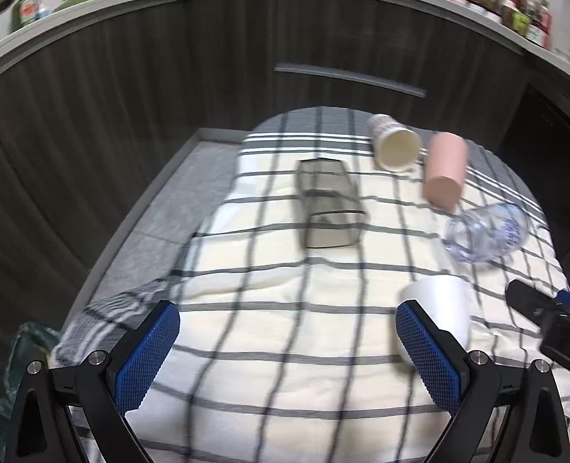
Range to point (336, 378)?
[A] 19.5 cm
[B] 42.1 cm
A
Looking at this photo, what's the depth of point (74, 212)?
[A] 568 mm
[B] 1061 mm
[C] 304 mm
A
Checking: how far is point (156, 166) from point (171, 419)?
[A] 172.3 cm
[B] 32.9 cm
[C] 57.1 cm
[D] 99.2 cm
D
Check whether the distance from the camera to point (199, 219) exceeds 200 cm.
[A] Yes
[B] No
B
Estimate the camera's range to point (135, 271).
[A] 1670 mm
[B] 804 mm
B
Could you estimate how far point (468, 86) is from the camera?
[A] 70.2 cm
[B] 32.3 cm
A
